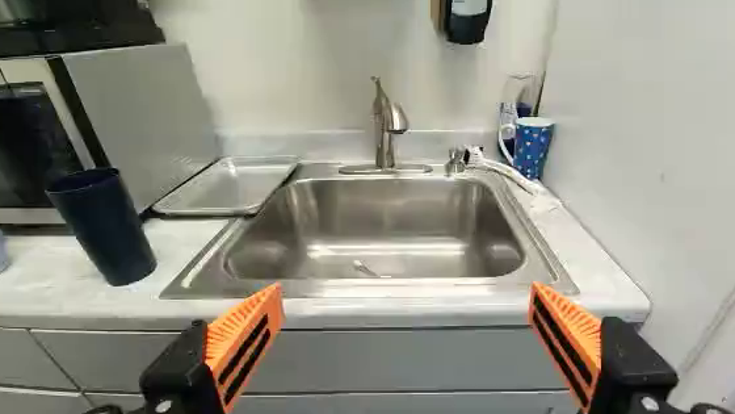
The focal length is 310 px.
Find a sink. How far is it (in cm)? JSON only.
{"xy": [378, 228], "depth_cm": 83.0}
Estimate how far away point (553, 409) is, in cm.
53.5
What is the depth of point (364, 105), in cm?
84.6
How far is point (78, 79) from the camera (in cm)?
48.0
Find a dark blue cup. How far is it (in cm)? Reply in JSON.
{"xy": [103, 228], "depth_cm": 41.2}
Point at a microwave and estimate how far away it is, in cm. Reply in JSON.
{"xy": [141, 115], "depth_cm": 60.5}
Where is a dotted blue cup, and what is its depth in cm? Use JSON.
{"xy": [533, 147], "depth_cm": 71.3}
